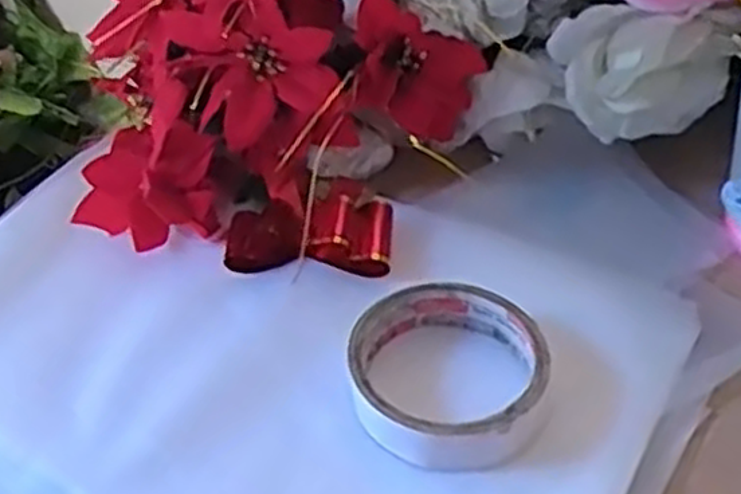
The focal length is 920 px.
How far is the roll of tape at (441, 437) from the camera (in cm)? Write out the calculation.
Edges: (349, 376), (550, 376)
Physical size ≈ 9.0 cm
Apparent size = 550 - 349 = 201 px
Depth = focal length · physical size / apparent size = 920 · 9.0 / 201 = 41.2 cm
